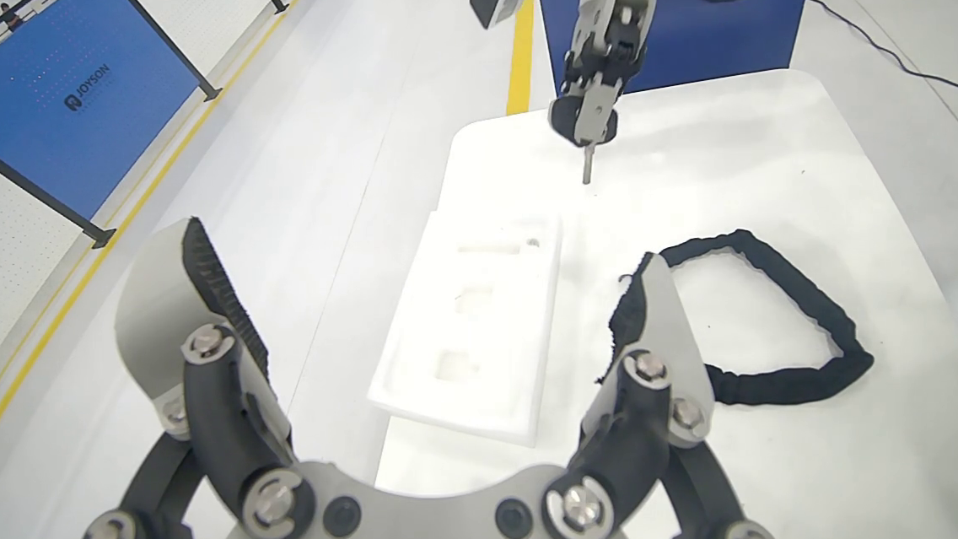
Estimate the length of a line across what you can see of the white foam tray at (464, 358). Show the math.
Physical span ≈ 20.4 cm
Edge pixels: (396, 310), (550, 332)
Apparent span = √((550 - 396)² + (332 - 310)²) = 156 px
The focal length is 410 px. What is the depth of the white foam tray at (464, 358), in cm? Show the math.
Distance from the camera = focal length · physical span / apparent span = 410 · 20.4 / 156 = 53.6 cm
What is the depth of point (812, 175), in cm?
49.6
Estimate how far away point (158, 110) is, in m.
2.870
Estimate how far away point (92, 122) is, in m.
2.469
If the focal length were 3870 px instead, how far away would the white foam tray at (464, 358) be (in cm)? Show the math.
Distance from the camera = focal length · physical span / apparent span = 3870 · 20.4 / 156 = 506.1 cm
